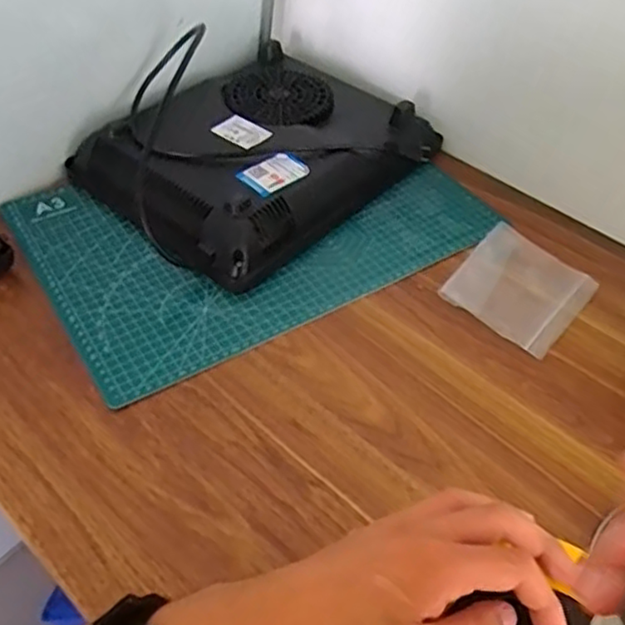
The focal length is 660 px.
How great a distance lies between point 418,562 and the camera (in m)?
0.289

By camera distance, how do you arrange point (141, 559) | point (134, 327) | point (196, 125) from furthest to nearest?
point (196, 125)
point (134, 327)
point (141, 559)

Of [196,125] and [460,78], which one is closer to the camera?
[460,78]

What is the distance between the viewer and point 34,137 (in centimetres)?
73.6

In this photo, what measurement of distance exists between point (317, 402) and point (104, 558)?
7.61 inches

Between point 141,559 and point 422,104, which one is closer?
point 141,559

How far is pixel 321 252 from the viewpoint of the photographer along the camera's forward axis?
657 mm

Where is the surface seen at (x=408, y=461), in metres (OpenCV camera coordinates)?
(0.073, 0.114, 0.508)

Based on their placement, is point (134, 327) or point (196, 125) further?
point (196, 125)

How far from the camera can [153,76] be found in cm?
73.1

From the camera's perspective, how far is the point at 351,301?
61.7 cm

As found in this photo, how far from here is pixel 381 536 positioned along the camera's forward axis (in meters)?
0.309

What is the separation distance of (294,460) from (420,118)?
1.527 ft

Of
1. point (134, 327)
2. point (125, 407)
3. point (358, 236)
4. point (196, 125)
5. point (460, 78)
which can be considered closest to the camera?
point (125, 407)

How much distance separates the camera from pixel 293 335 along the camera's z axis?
0.586 m

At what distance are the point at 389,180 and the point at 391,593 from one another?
51.0 centimetres

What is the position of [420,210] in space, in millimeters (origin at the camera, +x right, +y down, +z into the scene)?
(115, -108, 704)

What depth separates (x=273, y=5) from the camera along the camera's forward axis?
83.7 centimetres

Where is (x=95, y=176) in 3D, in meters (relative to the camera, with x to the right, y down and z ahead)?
(-0.231, -0.145, 0.708)

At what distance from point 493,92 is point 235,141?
294mm

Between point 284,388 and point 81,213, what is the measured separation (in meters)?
0.300

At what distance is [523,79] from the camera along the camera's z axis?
71.7cm

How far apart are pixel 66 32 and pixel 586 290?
1.899 feet
